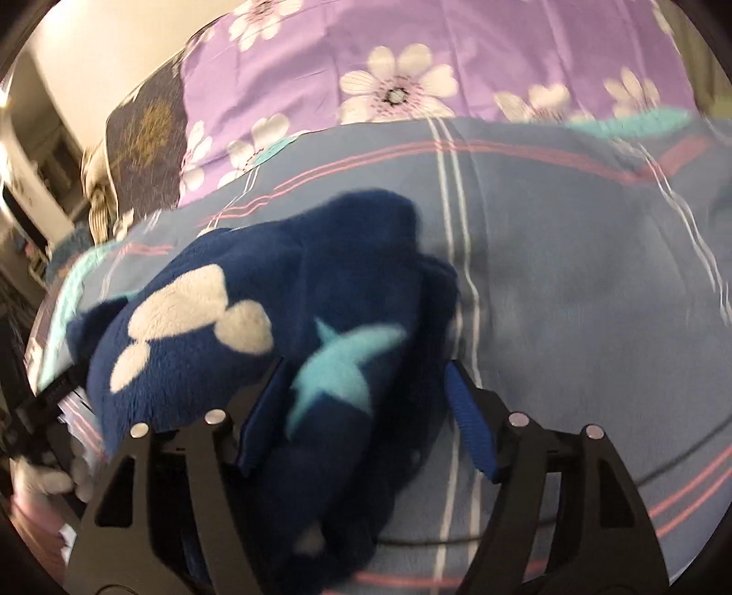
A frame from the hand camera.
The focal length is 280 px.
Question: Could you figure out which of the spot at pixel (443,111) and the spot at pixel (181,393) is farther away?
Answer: the spot at pixel (443,111)

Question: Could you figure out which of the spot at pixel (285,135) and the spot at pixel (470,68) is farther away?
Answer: the spot at pixel (285,135)

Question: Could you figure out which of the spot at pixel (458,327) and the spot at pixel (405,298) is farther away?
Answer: the spot at pixel (458,327)

